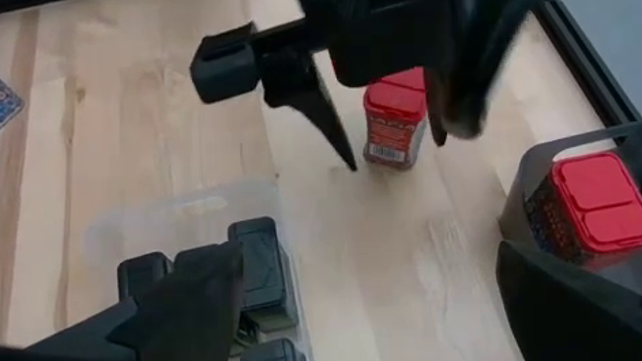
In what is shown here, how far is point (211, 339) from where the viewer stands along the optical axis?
83 mm

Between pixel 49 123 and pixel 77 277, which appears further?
pixel 49 123

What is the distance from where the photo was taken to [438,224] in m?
0.364

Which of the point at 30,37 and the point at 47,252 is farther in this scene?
the point at 30,37

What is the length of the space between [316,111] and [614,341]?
187 millimetres

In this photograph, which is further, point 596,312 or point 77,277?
point 77,277

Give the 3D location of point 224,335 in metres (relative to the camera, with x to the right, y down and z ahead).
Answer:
(-0.020, 0.032, 0.090)

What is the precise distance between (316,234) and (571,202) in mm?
190

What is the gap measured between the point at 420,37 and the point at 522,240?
0.217 metres

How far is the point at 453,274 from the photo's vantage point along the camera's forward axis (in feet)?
1.129

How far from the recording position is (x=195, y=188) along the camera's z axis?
0.399 metres

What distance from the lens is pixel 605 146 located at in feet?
0.988

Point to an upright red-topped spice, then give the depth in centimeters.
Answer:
(398, 119), 32.9 centimeters

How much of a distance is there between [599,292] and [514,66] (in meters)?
0.408

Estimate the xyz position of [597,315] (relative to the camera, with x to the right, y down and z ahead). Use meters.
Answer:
(0.045, 0.022, 0.070)

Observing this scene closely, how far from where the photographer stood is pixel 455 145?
0.397 metres

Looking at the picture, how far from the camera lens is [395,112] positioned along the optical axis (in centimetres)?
32.7

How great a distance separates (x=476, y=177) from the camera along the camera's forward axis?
38.1 centimetres
